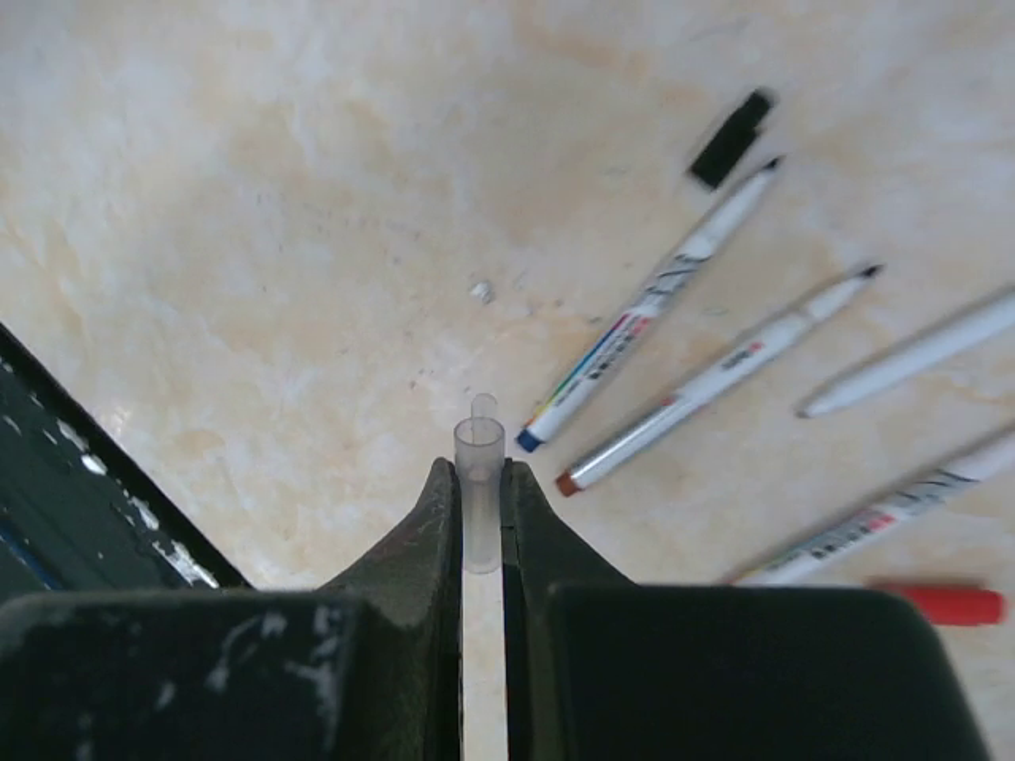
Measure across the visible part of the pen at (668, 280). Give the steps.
Physical size ≈ 13.4 cm
Endpoints: (525, 450), (772, 159)
Size in pixels = sqrt((772 - 525)^2 + (450 - 159)^2) = 382 px
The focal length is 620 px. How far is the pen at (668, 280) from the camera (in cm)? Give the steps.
Depth = focal length * physical size / size in pixels = 620 * 13.4 / 382 = 21.7 cm
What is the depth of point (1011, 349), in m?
0.21
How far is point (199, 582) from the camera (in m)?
0.27
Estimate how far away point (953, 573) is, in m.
0.23
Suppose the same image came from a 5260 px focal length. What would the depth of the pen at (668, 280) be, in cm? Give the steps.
Depth = focal length * physical size / size in pixels = 5260 * 13.4 / 382 = 184.5 cm
